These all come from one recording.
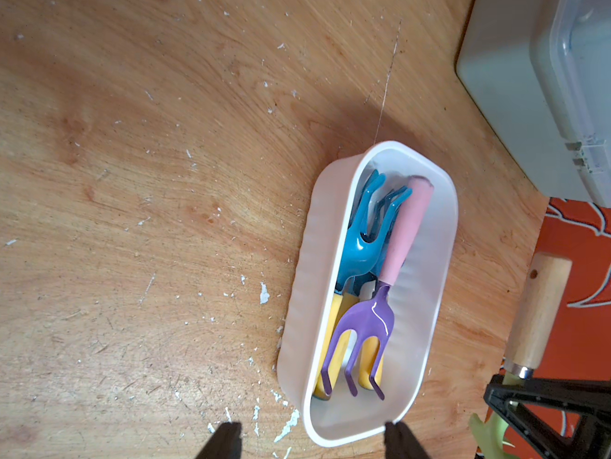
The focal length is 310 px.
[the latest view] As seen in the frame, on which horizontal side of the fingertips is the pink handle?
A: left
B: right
B: right
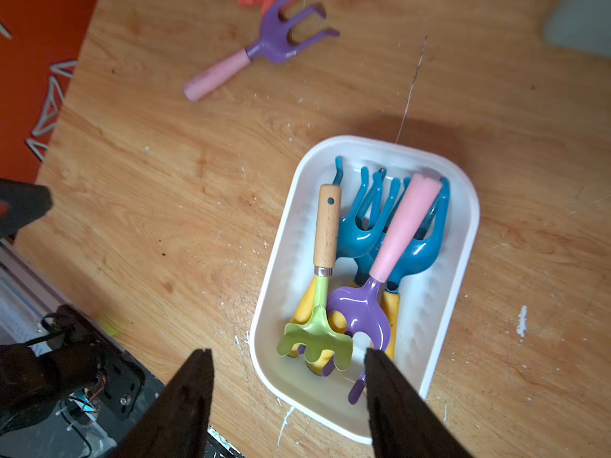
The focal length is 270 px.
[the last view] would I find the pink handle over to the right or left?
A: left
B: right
A: left
